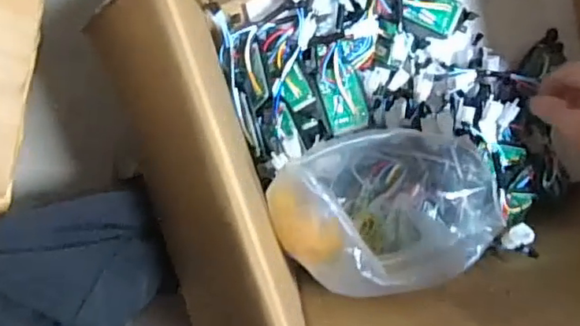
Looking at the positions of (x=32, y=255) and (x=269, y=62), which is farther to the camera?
(x=269, y=62)

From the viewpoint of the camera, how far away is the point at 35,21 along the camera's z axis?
0.472 metres

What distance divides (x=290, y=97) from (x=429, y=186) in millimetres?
205

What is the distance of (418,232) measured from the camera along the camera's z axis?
64.7 centimetres

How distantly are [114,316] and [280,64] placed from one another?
13.70 inches

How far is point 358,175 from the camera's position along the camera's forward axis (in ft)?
2.308

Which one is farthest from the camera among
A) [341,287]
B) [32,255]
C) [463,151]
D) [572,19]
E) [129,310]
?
[572,19]

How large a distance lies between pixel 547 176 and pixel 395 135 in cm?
23.3

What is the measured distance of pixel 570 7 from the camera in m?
0.783

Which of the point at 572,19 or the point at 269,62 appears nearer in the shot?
the point at 269,62

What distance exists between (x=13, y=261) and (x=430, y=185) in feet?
1.569

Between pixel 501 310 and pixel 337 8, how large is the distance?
0.407m

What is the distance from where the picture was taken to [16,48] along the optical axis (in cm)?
46.6

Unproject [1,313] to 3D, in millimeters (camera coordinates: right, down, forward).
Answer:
(-198, 103, 382)

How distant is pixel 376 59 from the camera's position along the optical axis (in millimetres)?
730

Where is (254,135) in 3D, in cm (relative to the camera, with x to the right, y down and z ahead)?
(-4.3, -3.4, 68.6)

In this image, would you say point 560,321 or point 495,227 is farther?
point 495,227

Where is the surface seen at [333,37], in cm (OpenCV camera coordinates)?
(5.6, -16.0, 71.1)

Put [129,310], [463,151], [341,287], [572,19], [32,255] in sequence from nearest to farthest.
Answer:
[32,255] < [129,310] < [341,287] < [463,151] < [572,19]

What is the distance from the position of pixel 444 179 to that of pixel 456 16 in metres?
0.219

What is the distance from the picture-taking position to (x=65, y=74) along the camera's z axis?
2.778 feet

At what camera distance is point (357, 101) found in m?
0.700

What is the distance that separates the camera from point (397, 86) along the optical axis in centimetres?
74.2
